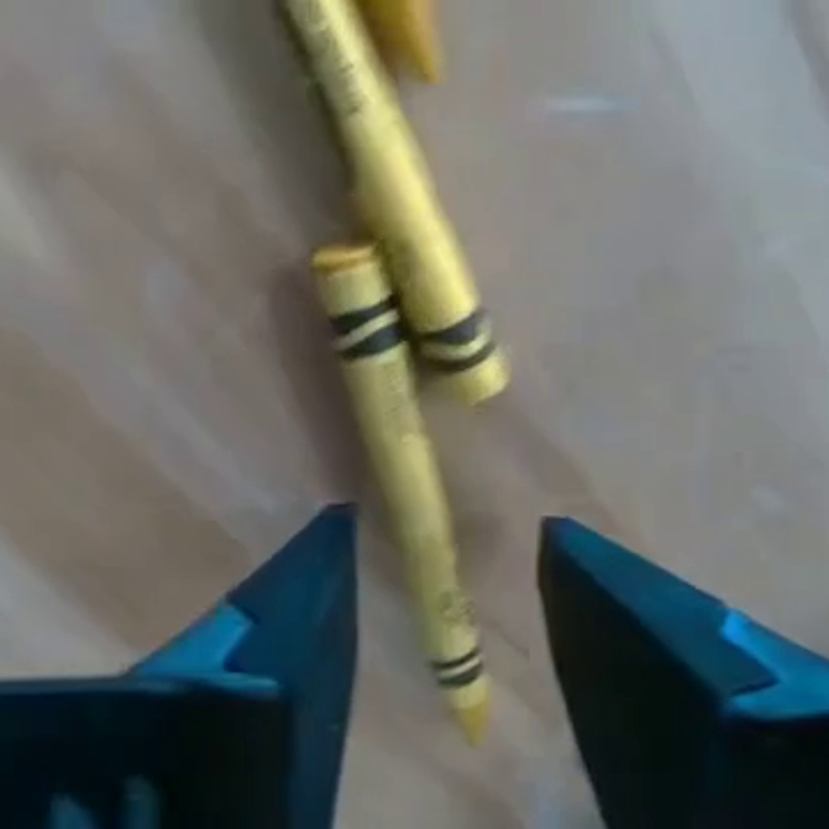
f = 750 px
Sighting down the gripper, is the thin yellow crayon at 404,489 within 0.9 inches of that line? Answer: Yes
